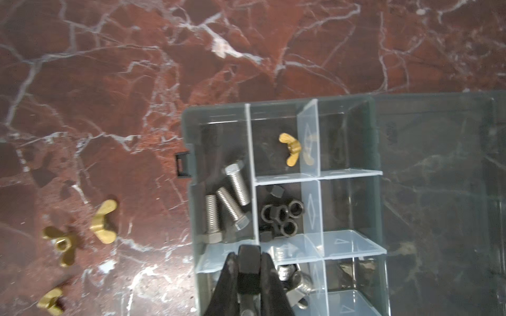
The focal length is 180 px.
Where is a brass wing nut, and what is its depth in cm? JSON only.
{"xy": [106, 235], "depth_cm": 21.5}
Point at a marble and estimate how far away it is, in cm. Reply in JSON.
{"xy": [108, 66], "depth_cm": 22.0}
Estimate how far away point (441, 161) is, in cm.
23.5
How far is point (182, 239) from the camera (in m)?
0.23
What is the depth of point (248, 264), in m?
0.08
